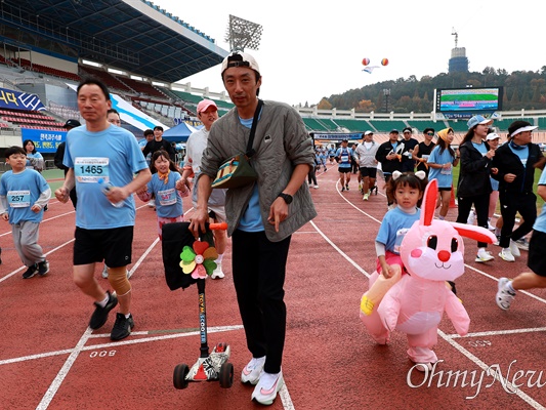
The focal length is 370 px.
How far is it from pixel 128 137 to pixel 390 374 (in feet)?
9.09

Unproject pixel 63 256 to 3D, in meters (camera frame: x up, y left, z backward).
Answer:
(-0.83, 3.38, -6.00)

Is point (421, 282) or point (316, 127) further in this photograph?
point (316, 127)

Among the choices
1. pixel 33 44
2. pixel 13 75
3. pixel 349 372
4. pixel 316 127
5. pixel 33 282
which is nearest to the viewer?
pixel 349 372

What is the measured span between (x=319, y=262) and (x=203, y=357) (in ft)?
11.0

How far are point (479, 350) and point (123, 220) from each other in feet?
10.2

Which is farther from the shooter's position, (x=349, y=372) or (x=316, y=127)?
(x=316, y=127)

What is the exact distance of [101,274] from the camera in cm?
516

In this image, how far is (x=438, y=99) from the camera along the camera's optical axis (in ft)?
190

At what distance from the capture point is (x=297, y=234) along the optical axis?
7369 millimetres

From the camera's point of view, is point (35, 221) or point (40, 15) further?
point (40, 15)

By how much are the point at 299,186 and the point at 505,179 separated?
3.95 m

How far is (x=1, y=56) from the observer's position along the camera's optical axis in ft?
94.4

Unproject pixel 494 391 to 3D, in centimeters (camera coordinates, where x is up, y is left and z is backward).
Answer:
(-125, -148, -248)

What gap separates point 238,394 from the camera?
2.47m

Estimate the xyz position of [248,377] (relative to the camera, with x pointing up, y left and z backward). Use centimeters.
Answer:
(-117, 17, -253)

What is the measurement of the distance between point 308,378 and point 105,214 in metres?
2.03

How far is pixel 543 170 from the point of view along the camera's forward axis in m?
3.25

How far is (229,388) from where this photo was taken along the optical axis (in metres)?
2.53

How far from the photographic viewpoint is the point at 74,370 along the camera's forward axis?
281 cm

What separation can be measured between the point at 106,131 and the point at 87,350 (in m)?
1.82

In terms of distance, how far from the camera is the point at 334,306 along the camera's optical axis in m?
3.89

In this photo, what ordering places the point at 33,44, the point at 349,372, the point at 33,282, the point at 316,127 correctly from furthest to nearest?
the point at 316,127 > the point at 33,44 > the point at 33,282 > the point at 349,372
